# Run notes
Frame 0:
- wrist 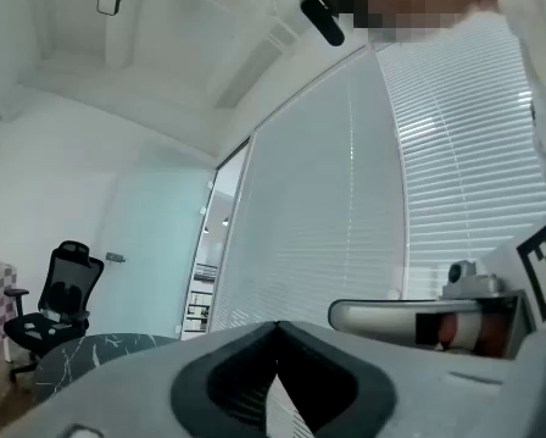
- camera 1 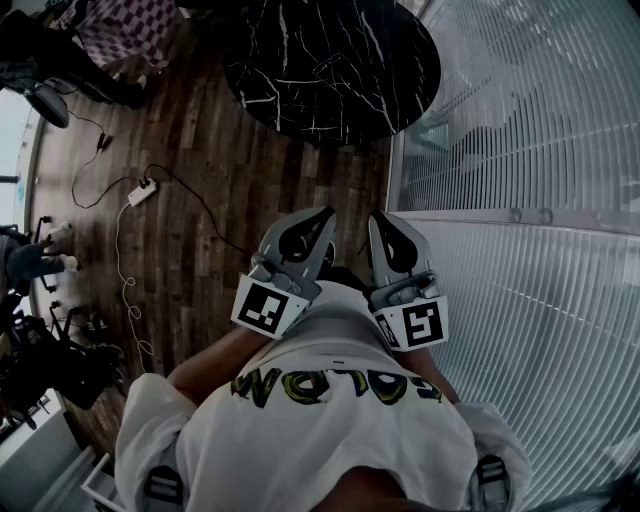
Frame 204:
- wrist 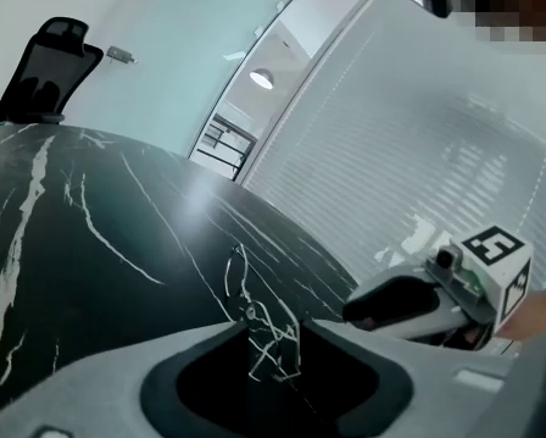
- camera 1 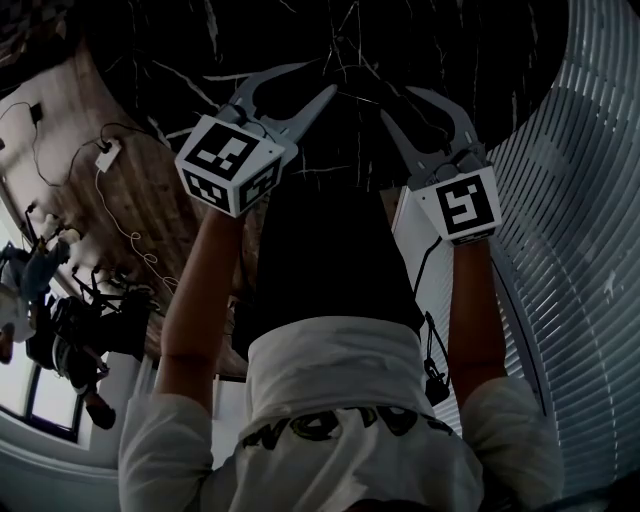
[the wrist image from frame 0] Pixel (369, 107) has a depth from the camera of 0.66 m.
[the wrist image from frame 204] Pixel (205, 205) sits 0.32 m from the camera.
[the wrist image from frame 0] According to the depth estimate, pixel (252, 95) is 2.18 m from the camera.
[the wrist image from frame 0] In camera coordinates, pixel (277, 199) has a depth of 0.97 m.
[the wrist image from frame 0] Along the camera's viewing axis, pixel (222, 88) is 2.46 m out.
